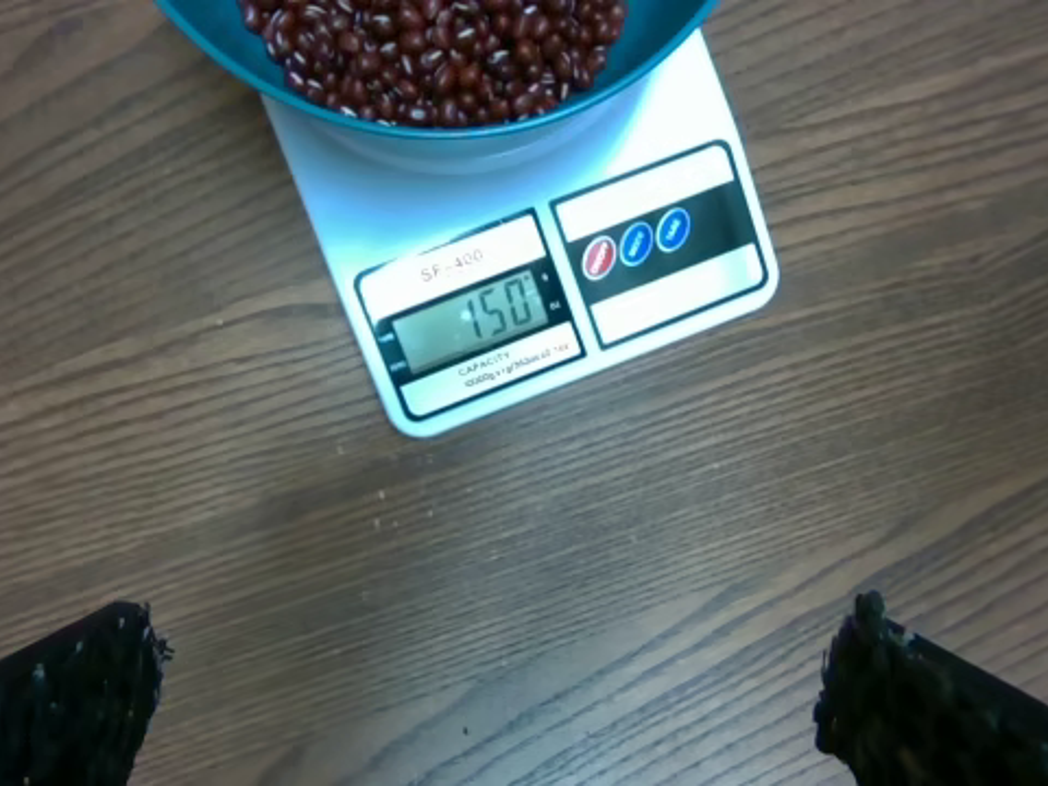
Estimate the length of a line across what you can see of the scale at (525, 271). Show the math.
Real span ≈ 15.1 cm
Edges: (333, 275), (732, 121)
Apparent span = √((732 − 333)² + (275 − 121)²) = 428 px
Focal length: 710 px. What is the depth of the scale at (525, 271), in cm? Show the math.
Distance from the camera = focal length × real span / apparent span = 710 × 15.1 / 428 = 25.0 cm
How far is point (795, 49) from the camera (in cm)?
27.5
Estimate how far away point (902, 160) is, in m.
0.28
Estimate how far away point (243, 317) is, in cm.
26.3
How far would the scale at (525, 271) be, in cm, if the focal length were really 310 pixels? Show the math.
Distance from the camera = focal length × real span / apparent span = 310 × 15.1 / 428 = 10.9 cm
